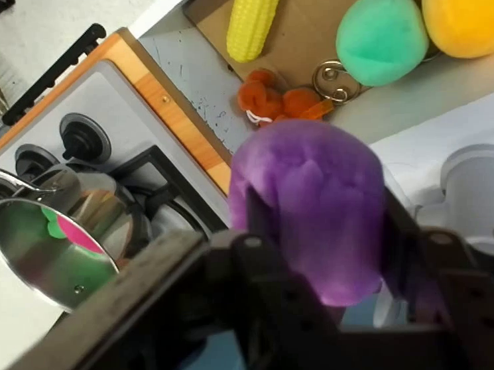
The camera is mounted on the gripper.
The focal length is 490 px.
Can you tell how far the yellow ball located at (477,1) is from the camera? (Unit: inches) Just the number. 12.4
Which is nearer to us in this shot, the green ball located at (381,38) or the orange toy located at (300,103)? green ball
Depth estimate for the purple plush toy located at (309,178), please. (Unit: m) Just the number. 0.157
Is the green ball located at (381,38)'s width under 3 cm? no
